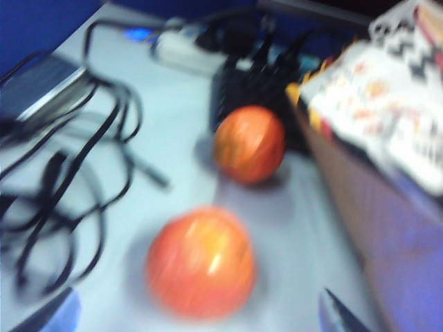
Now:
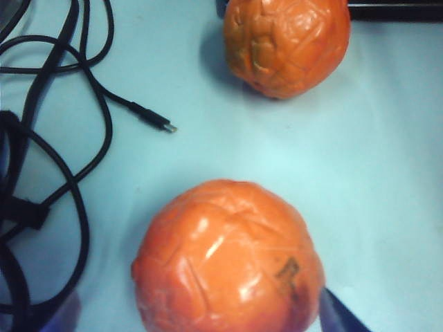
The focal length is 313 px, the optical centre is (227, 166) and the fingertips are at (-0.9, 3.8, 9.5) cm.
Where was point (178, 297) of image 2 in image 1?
[182, 256]
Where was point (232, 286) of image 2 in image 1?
[212, 252]
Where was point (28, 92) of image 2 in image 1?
[84, 145]
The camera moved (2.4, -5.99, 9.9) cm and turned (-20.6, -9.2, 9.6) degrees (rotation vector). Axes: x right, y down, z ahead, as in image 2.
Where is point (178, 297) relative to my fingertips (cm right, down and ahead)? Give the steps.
Same point in image 1: (182, 256)
Lens distortion: small
With the camera's turn undone = (182, 256) rotated by (20.6, 9.2, -9.6) degrees = (239, 143)
Parallax in y = 143 - 297 = -154 px
Pixels from centre = 143 - 166 = -23 px
Depth = (focal length * move down - pixels from centre * move ahead) / parallax = (313 * (-5.99) - (-23) * 9.9) / (-154) = (-1874.87 - (-227.7)) / (-154) = -1647.17 / (-154) = 10.7 cm
Right of the camera = (x - centre x) * depth / focal length = (178 - 227) * 10.7 / 313 = -1.7 cm
Down from the camera = (y - centre y) * depth / focal length = (297 - 166) * 10.7 / 313 = 4.5 cm
From the fingertips = (right, down, depth) - fingertips = (-1.7, 4.5, 10.7) - (-0.9, 3.8, 9.5) = (-0.8, 0.7, 1.2) cm
Between the fingers? maybe
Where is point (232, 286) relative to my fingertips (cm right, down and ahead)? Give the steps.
Same point in image 1: (212, 252)
Lens distortion: small
With the camera's turn undone = (212, 252) rotated by (20.6, 9.2, -9.6) degrees = (267, 135)
Parallax in y = 135 - 286 = -151 px
Pixels from centre = 135 - 166 = -31 px
Depth = (focal length * move down - pixels from centre * move ahead) / parallax = (313 * (-5.99) - (-31) * 9.9) / (-151) = (-1874.87 - (-306.9)) / (-151) = -1567.97 / (-151) = 10.4 cm
Right of the camera = (x - centre x) * depth / focal length = (232 - 227) * 10.4 / 313 = 0.2 cm
Down from the camera = (y - centre y) * depth / focal length = (286 - 166) * 10.4 / 313 = 4.0 cm
From the fingertips = (right, down, depth) - fingertips = (0.2, 4.0, 10.4) - (-0.9, 3.8, 9.5) = (1.1, 0.2, 0.9) cm
Between the fingers? maybe
